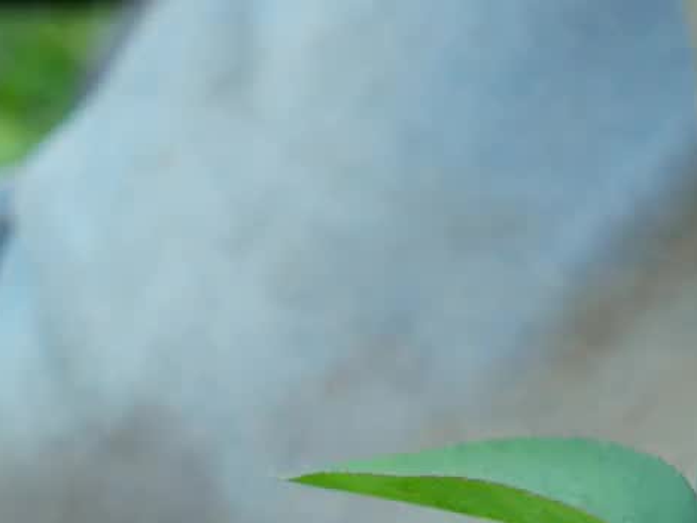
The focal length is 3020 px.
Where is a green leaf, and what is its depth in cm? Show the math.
Pixel: (538, 487)
Edges: (294, 480), (694, 502)
Apparent size = √((694 - 294)² + (502 - 480)²) = 401 px
Real size ≈ 7.0 cm
Depth = focal length × real size / apparent size = 3020 × 7.0 / 401 = 52.7 cm
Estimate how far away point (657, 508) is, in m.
0.534
